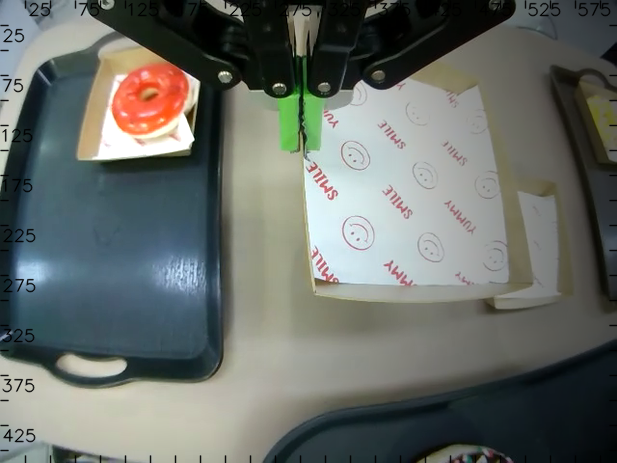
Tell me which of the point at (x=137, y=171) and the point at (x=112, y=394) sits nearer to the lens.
The point at (x=112, y=394)
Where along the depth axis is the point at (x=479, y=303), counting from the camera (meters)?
0.344 meters
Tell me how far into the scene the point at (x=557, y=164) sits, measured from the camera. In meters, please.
0.402 meters
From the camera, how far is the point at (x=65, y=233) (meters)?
0.321 meters
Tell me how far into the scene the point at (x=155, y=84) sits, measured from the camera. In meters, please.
0.334 meters
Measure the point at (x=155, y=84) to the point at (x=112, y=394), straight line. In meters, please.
0.330 meters
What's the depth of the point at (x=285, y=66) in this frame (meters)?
0.097 meters
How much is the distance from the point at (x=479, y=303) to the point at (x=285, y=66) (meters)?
0.341 meters
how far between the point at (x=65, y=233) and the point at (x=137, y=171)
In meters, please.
0.110 meters
